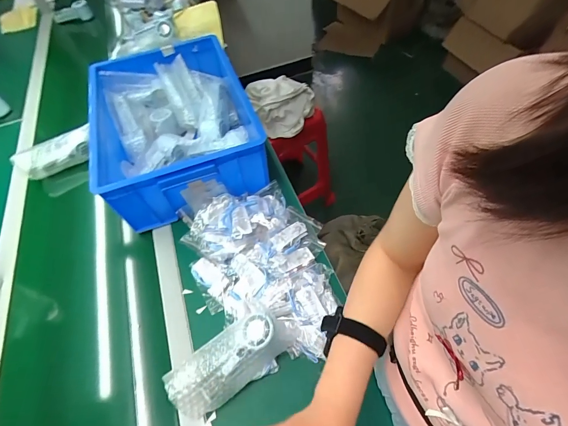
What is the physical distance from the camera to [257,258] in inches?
24.62

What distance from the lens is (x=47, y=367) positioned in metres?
0.747

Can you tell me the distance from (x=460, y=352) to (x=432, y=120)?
197 millimetres

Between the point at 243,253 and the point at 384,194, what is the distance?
184.1 cm

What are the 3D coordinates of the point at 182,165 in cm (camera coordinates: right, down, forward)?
(-19.2, -9.1, 58.1)

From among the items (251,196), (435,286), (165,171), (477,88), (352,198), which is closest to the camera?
(477,88)

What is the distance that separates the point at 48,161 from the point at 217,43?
0.553m

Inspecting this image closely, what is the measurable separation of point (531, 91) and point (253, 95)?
3.307ft

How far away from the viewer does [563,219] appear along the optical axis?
0.162m

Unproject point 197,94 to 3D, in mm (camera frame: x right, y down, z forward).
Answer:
(-238, -325, 838)

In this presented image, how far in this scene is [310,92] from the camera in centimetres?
112.7

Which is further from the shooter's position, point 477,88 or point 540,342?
point 477,88

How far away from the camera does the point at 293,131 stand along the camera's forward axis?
1.111 meters

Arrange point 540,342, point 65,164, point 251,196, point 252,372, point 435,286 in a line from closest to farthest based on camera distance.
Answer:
point 540,342
point 435,286
point 252,372
point 251,196
point 65,164

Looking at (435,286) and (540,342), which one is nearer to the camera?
(540,342)

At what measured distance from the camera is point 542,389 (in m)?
0.187

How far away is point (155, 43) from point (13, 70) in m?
0.925

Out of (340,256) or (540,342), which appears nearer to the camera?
(540,342)

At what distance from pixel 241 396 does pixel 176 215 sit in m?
0.386

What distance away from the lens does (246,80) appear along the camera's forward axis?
212.8 cm

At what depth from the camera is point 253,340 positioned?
0.483m

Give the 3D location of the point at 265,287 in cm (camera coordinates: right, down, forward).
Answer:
(-3.4, 13.8, 56.5)

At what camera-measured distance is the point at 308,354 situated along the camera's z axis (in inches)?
20.46
